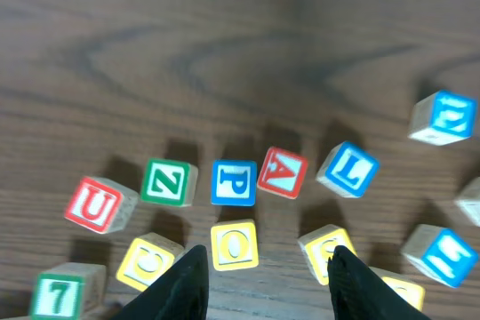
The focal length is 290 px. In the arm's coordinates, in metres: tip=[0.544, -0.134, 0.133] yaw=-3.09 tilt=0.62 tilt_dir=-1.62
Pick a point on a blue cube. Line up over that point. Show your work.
Blue cube: at (234, 173)
Spot straight below the gripper: (254, 233)
Error right in the image ≈ -0.014 m
Error up in the image ≈ 0.041 m
Image right, in the arm's axes = (cos(yaw), sin(yaw)) = (cos(-3.09), sin(-3.09)) = (-0.999, -0.052)
Image up, in the arm's axes = (-sin(yaw), cos(yaw)) = (0.052, -0.999)
Move = error right * image right + error up * image up = -0.014 * (-0.999, -0.052) + 0.041 * (0.052, -0.999) = (0.016, -0.040) m
Target = tip + move = (0.544, -0.134) + (0.016, -0.040) = (0.560, -0.174) m
Length of the move = sqrt(0.016^2 + (-0.040)^2) = 0.043 m
Lined up already (within 0.02 m)? 0.043 >= 0.02, so no
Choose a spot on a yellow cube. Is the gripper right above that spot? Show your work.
Yellow cube: at (234, 235)
Spot straight below the gripper: (254, 233)
Error right in the image ≈ -0.013 m
Error up in the image ≈ -0.001 m
Image right, in the arm's axes = (cos(yaw), sin(yaw)) = (cos(-3.09), sin(-3.09)) = (-0.999, -0.052)
Image up, in the arm's axes = (-sin(yaw), cos(yaw)) = (0.052, -0.999)
Move = error right * image right + error up * image up = -0.013 * (-0.999, -0.052) + (-0.001) * (0.052, -0.999) = (0.013, 0.002) m
Target = tip + move = (0.544, -0.134) + (0.013, 0.002) = (0.557, -0.132) m
Length of the move = sqrt(0.013^2 + 0.002^2) = 0.013 m
Lined up (within 0.02 m)? 0.013 < 0.02, so yes
